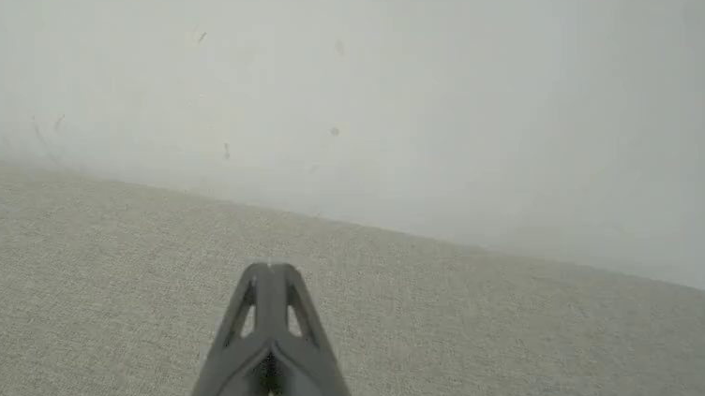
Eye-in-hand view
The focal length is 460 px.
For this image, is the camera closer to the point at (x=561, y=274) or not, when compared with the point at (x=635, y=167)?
yes
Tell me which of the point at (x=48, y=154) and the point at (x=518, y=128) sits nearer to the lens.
the point at (x=518, y=128)
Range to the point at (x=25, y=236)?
31.9 centimeters
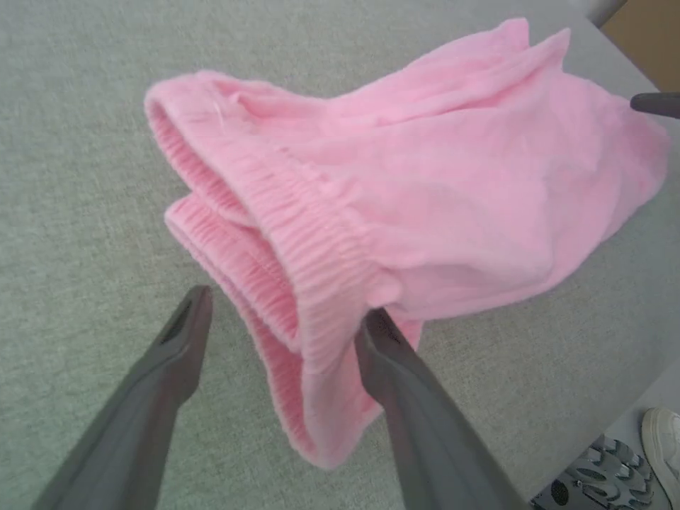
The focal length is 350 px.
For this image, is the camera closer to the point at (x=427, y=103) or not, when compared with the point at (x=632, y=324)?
yes
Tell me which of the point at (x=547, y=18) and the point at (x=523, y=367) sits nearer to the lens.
the point at (x=523, y=367)
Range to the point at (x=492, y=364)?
18.6 centimeters
